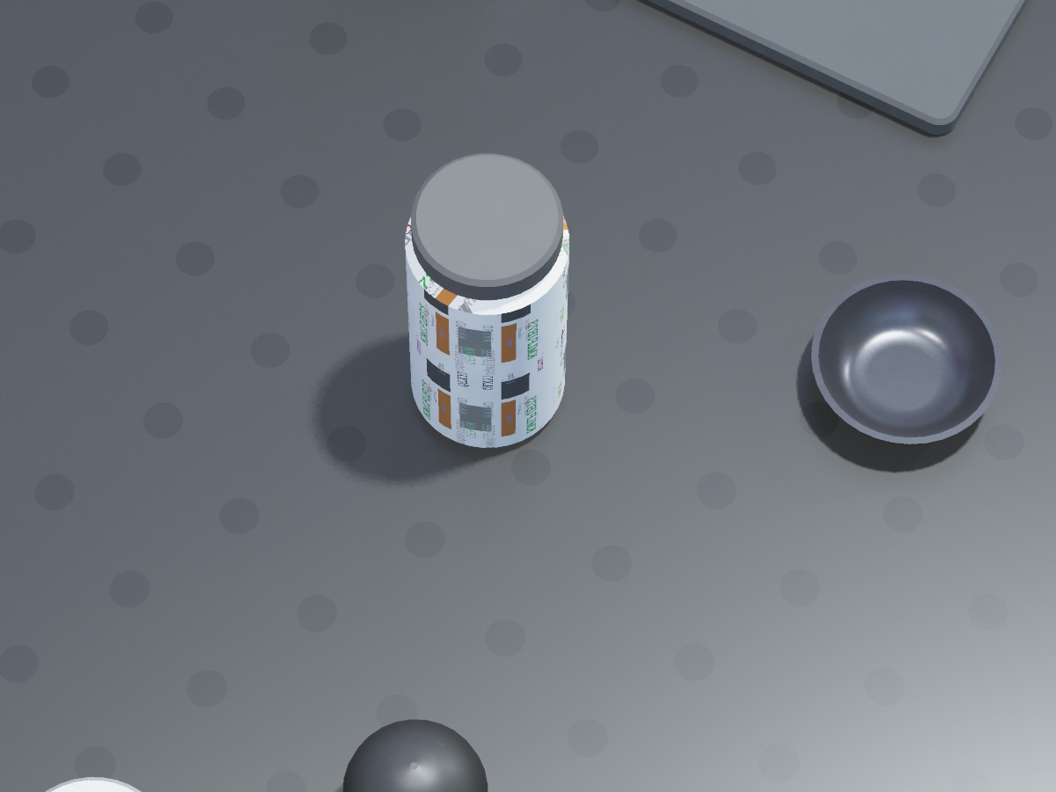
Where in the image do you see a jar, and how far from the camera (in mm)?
[487, 300], 1542 mm

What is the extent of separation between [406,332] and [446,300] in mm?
137

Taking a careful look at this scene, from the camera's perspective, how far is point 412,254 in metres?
1.553

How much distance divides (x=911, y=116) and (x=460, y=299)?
27.3cm

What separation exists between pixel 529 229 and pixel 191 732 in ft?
0.815

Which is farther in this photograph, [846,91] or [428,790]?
[846,91]

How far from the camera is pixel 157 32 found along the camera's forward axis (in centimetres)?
174.5

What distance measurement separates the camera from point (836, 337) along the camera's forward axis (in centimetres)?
166.6

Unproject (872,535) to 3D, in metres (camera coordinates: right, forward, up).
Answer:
(0.142, 1.640, -0.057)

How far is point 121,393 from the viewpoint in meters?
1.666

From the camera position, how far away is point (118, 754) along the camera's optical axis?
1.595 metres

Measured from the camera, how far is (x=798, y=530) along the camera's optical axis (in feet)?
5.382

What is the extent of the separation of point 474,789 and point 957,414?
0.270 metres

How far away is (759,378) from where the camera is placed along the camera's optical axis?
167.1 centimetres

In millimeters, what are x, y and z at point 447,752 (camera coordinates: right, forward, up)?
(-31, 1539, -138)

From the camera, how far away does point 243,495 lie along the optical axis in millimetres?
1646

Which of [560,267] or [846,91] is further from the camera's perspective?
[846,91]

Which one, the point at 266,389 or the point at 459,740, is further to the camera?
the point at 266,389
